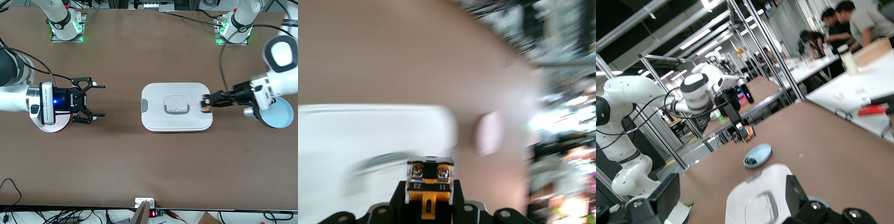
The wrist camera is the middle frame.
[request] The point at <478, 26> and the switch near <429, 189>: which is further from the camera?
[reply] point at <478, 26>
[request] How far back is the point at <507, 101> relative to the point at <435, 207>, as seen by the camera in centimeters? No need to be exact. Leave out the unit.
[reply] 86
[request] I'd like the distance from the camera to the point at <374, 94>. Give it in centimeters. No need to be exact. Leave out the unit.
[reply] 45
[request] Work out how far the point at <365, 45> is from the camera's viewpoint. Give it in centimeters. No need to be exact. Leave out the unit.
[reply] 43
